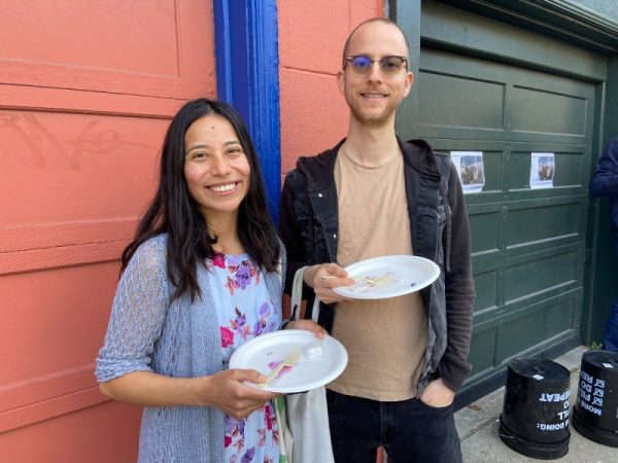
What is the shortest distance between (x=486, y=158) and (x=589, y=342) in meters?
2.60

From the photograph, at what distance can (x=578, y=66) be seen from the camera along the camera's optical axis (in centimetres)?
411

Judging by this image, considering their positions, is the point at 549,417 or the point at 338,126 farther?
the point at 549,417

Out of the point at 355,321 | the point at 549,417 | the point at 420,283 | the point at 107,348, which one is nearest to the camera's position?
the point at 107,348

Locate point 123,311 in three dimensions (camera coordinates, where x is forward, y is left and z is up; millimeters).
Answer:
(1179, 492, -211)

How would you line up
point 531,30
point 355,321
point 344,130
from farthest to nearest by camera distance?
point 531,30
point 344,130
point 355,321

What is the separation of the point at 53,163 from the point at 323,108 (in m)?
1.31

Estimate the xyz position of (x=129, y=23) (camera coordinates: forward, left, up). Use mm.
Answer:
(1808, 729, 846)

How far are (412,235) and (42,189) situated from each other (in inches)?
53.9

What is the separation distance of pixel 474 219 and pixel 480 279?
1.66 ft

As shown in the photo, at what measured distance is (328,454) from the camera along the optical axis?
156 centimetres

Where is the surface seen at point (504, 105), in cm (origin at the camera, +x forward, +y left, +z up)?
(361, -158, 102)

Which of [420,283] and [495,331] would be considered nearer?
[420,283]

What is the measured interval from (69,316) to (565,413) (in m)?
3.00

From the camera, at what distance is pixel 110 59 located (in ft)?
5.78

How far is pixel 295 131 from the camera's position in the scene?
224 cm

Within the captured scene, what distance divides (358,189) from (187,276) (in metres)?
0.77

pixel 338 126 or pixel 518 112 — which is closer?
pixel 338 126

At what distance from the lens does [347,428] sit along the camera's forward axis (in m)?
1.75

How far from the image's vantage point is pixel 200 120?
1.33m

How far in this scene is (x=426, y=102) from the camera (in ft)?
10.1

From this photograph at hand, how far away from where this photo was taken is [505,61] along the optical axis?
350 cm

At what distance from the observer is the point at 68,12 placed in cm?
166
